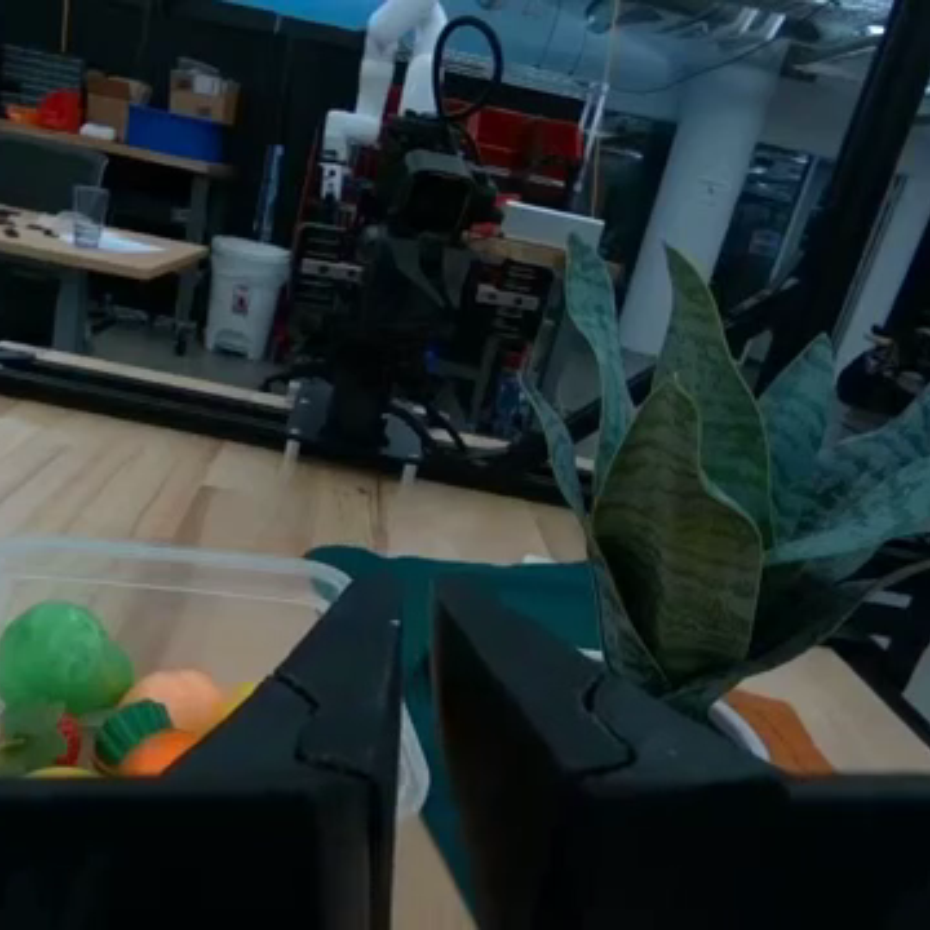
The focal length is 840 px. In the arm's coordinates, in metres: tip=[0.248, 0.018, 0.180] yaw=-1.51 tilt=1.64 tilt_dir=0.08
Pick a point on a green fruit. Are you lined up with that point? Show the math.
Green fruit: pixel (63, 667)
Where the gripper would land, going straight down: below the image
Error right in the image ≈ -0.095 m
Error up in the image ≈ 0.202 m
Image right, in the arm's axes = (cos(yaw), sin(yaw)) = (cos(-1.51), sin(-1.51)) = (0.061, -0.998)
Image up, in the arm's axes = (-sin(yaw), cos(yaw)) = (0.998, 0.061)
Move = error right * image right + error up * image up = -0.095 * (0.061, -0.998) + 0.202 * (0.998, 0.061) = (0.196, 0.107) m
Goal = tip + move = (0.248, 0.018) + (0.196, 0.107) = (0.444, 0.125) m
Length of the move = sqrt(0.196^2 + 0.107^2) = 0.223 m
Lined up (within 0.02 m)? 0.223 >= 0.02, so no
